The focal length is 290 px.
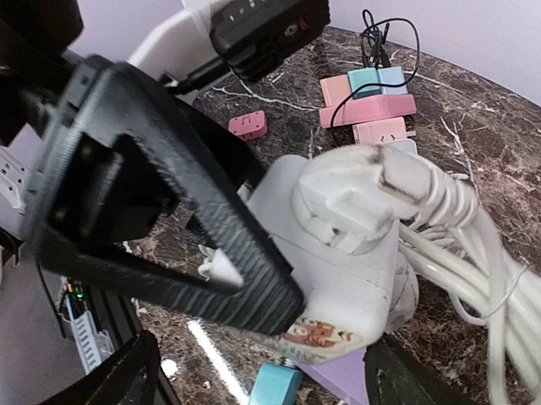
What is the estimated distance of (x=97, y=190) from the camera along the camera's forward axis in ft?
0.242

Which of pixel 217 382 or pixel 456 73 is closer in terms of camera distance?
pixel 217 382

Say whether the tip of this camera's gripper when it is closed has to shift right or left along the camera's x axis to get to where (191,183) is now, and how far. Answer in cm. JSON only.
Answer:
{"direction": "left", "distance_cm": 1.7}

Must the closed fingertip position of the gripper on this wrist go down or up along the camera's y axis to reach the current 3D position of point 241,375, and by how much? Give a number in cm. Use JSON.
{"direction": "down", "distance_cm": 13.4}

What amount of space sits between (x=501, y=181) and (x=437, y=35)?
35.2 cm

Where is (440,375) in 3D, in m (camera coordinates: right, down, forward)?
(0.174, 0.168, 0.212)

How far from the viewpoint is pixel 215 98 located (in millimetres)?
595

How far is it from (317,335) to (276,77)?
1.904ft

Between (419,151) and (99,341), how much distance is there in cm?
53.5

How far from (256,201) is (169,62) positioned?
0.246 feet

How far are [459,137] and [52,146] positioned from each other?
0.457 m

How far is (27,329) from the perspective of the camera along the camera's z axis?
1.307 feet

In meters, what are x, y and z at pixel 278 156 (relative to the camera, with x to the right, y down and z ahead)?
(0.024, -0.071, 0.438)

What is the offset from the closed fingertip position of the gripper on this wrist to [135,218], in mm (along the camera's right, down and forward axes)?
(-54, -46, 22)

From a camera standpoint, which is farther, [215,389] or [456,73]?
[456,73]

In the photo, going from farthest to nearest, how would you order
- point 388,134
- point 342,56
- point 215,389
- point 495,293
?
1. point 342,56
2. point 388,134
3. point 215,389
4. point 495,293

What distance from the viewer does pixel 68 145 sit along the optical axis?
0.065 m

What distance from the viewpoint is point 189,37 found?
4.27 inches

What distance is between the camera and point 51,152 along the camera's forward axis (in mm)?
66

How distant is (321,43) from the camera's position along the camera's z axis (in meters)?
0.607

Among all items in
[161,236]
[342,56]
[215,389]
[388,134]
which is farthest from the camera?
[342,56]

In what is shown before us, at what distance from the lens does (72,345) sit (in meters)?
0.352

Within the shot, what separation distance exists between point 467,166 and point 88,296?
1.968 ft

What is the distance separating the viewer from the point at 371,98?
313 millimetres

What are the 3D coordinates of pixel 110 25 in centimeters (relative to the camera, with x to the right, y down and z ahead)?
(-31.0, -36.0, 45.5)

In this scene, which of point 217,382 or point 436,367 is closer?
point 436,367

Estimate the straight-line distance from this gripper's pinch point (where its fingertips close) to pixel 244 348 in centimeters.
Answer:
22.8
